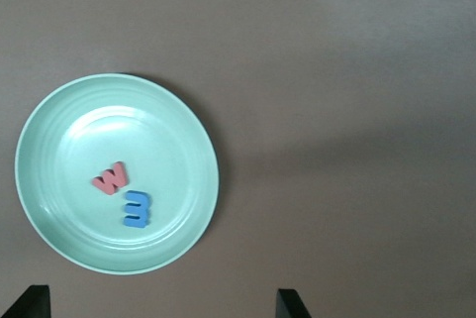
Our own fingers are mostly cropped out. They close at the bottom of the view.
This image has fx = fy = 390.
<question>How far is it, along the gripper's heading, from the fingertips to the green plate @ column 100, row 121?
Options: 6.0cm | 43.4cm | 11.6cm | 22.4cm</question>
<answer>22.4cm</answer>
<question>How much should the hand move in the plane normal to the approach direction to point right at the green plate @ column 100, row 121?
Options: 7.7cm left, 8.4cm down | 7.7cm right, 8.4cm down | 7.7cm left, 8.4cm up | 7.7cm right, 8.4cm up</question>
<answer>7.7cm left, 8.4cm up</answer>
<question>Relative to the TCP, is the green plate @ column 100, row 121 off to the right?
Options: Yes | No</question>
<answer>No</answer>
